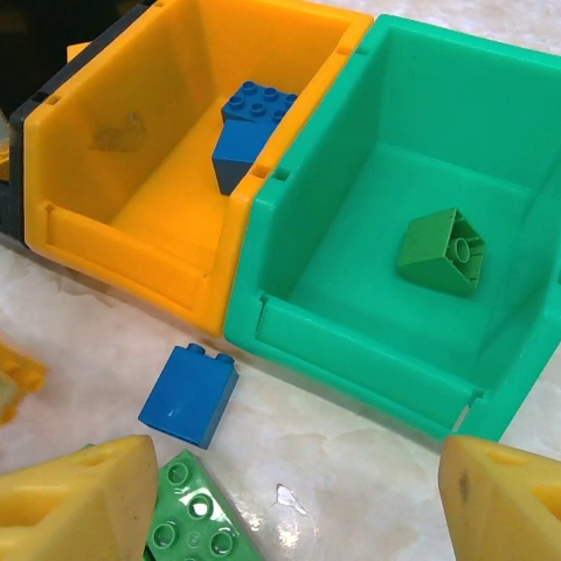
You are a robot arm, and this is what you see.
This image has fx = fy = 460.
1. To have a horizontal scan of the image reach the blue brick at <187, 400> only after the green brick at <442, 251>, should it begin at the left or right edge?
Right
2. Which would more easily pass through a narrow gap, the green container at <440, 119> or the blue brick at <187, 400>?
The blue brick
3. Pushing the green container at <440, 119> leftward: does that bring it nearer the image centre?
Yes
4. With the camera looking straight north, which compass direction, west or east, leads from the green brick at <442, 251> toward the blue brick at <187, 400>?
West
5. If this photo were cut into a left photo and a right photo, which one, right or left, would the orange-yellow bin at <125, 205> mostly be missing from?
Right
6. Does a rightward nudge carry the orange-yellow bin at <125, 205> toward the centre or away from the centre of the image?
Toward the centre
